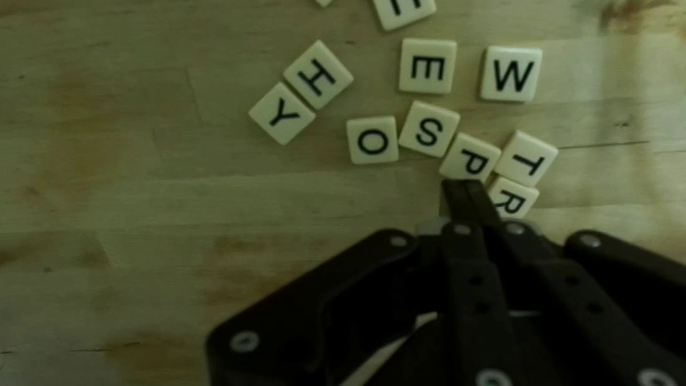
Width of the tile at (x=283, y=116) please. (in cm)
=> approx. 1.9cm
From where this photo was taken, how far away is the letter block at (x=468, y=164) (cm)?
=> approx. 17.8cm
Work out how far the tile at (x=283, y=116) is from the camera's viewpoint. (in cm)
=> approx. 17.2cm
